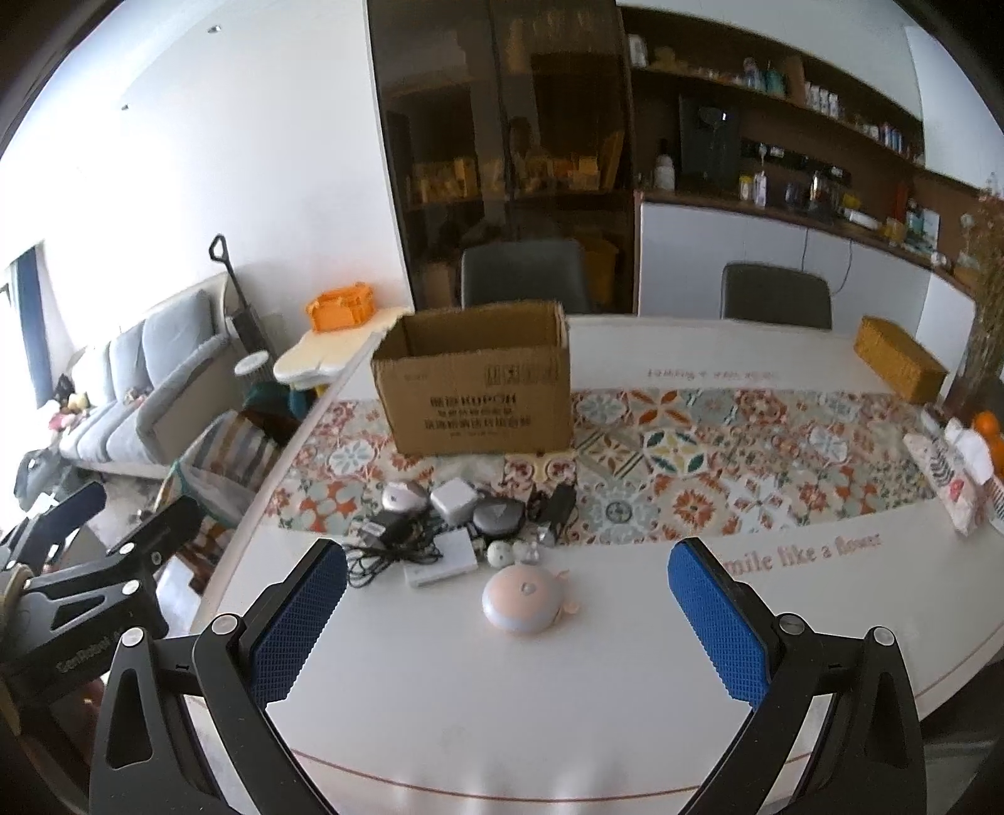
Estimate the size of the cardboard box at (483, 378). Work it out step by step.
Actual size ≈ 23.2 cm
Endpoints: (376, 383), (569, 375)
Size in the image = √((569 - 376)² + (383 - 375)²) = 193 px
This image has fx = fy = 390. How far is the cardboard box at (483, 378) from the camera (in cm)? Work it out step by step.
Distance from the camera = focal length · actual size / size in the image = 390 · 23.2 / 193 = 46.9 cm
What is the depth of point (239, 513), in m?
0.493
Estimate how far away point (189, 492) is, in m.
0.438
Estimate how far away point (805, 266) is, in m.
1.009
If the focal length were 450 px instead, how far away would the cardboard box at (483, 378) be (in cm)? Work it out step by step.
Distance from the camera = focal length · actual size / size in the image = 450 · 23.2 / 193 = 54.1 cm
